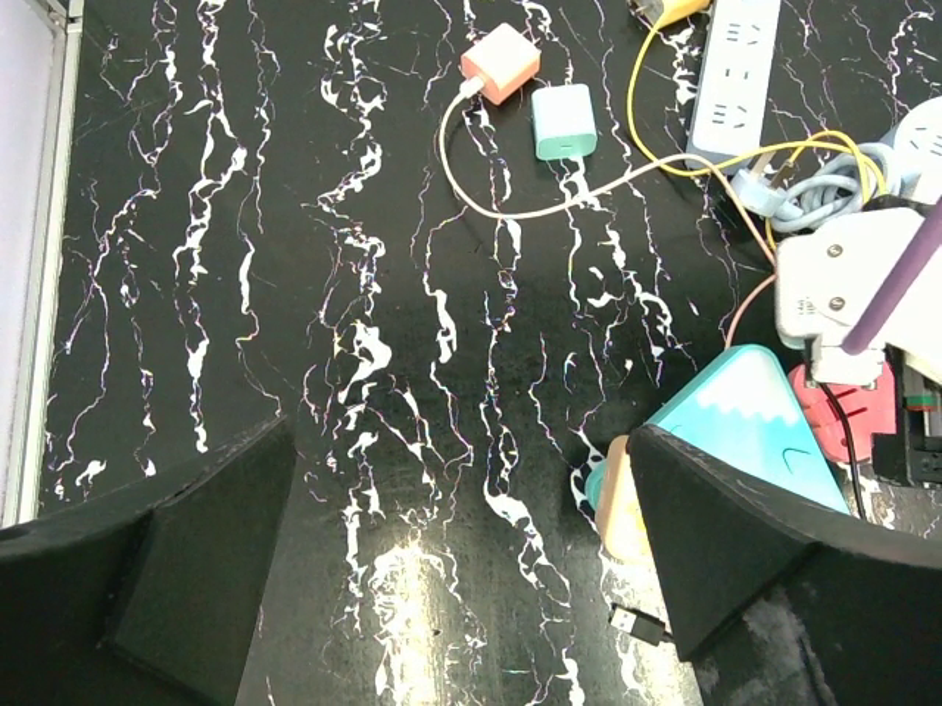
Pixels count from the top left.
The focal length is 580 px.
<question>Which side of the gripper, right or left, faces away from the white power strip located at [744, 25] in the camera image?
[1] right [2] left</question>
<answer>2</answer>
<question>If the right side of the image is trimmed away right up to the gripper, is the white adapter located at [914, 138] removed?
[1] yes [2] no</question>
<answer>1</answer>
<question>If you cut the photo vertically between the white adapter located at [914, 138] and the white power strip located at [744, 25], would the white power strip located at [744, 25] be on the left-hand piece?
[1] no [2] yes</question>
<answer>2</answer>
